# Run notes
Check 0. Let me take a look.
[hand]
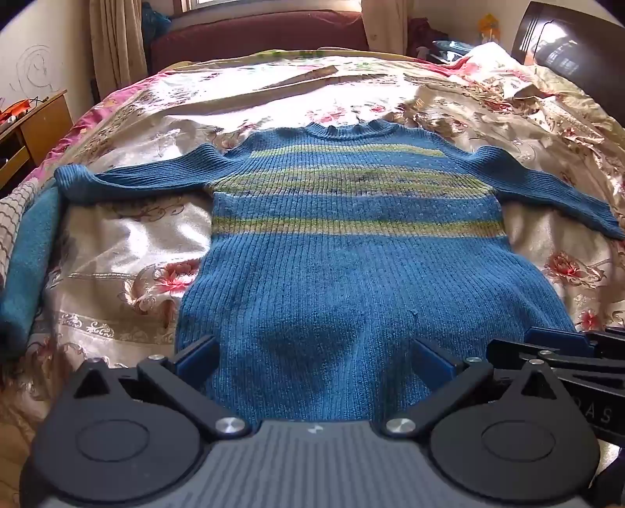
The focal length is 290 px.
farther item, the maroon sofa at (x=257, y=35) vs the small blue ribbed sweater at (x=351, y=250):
maroon sofa
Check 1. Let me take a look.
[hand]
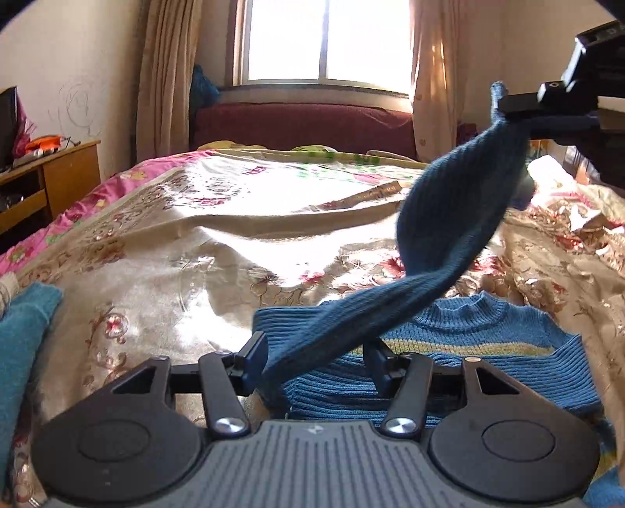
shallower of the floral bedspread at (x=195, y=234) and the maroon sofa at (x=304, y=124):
floral bedspread
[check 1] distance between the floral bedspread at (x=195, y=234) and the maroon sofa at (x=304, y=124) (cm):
171
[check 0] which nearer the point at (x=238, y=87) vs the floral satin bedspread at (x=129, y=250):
floral satin bedspread at (x=129, y=250)
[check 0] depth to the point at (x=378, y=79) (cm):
72
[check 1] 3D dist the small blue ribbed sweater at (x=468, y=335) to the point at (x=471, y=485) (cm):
28
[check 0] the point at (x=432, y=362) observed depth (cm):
11
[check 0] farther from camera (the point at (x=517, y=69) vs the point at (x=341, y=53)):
point at (x=341, y=53)
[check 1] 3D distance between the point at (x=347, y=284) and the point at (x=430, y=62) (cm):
204
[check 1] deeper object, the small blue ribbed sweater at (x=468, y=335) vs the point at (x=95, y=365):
small blue ribbed sweater at (x=468, y=335)
